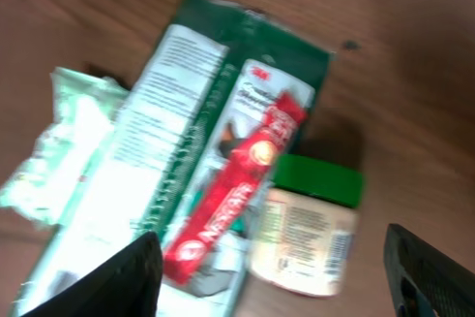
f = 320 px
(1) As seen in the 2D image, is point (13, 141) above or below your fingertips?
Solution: Above
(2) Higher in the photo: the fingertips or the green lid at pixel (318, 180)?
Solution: The green lid at pixel (318, 180)
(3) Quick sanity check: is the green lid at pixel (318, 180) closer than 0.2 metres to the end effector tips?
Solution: Yes
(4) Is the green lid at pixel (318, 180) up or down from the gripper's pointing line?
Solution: Down
